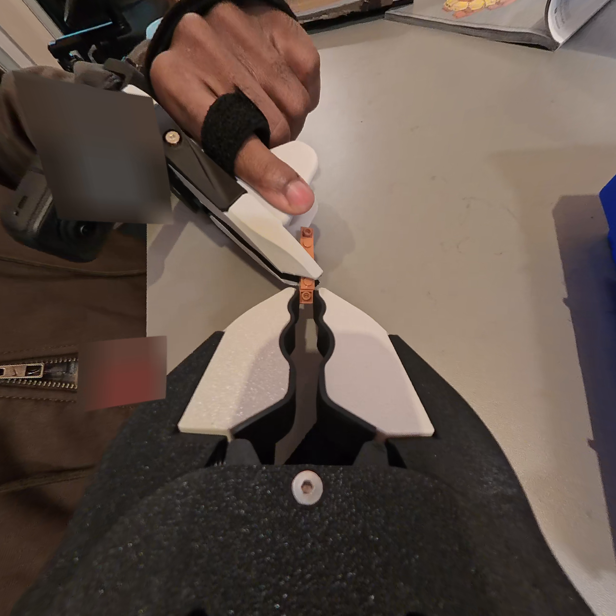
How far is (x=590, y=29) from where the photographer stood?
230 mm

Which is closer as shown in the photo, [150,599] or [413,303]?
[150,599]

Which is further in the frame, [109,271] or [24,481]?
[109,271]

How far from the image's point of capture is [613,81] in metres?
0.205

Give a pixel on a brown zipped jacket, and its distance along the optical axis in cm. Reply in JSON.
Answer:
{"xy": [50, 333], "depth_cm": 18.9}

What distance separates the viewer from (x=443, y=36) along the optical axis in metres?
0.275

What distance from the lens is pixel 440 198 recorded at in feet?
0.658

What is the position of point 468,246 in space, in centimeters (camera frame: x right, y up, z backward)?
(11.2, 4.3, -18.0)

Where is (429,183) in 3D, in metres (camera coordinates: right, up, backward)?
(0.098, 0.100, -0.208)

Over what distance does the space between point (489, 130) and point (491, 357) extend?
19.2 cm

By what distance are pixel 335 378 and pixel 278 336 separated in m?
0.027

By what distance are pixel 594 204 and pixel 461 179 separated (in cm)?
8.3

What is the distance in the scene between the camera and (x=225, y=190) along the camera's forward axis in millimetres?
122

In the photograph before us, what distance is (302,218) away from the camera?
0.567ft

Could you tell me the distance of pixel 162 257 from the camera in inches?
9.61

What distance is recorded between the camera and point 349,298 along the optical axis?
186mm

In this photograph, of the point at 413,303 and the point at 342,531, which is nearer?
the point at 342,531

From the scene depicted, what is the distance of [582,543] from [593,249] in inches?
6.25
